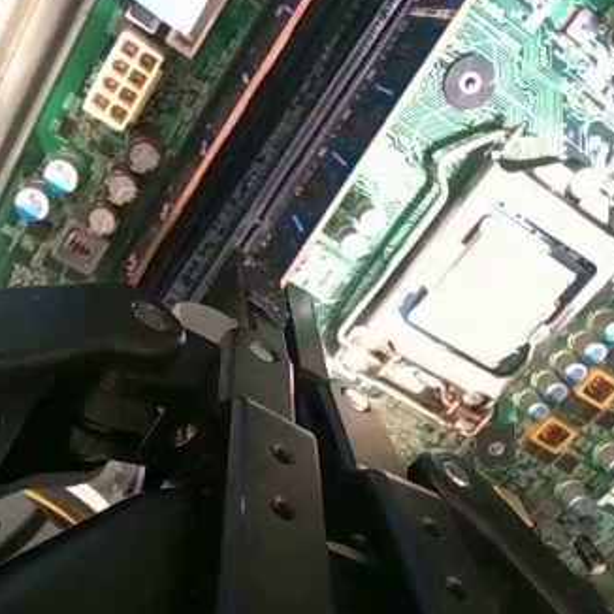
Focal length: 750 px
[INFO] sensor-to-processor socket at (x=505, y=262) distance: 188 mm
[INFO] the processor socket at (x=505, y=262) longest visible dimension: 67 mm
